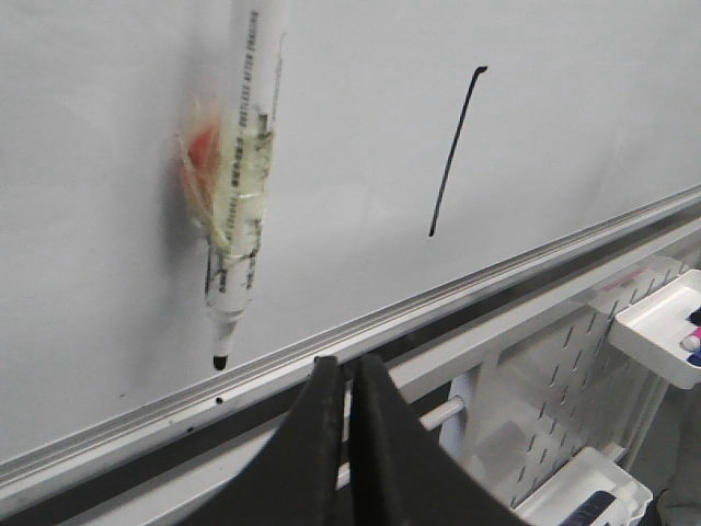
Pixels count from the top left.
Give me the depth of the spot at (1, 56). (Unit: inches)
Depth: 5.0 in.

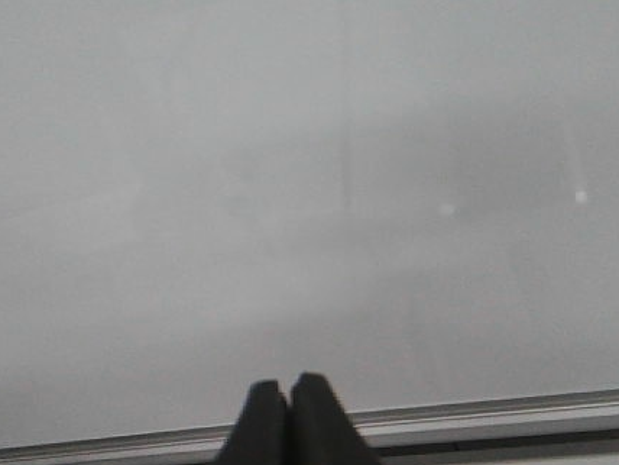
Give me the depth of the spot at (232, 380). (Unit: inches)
Depth: 11.6 in.

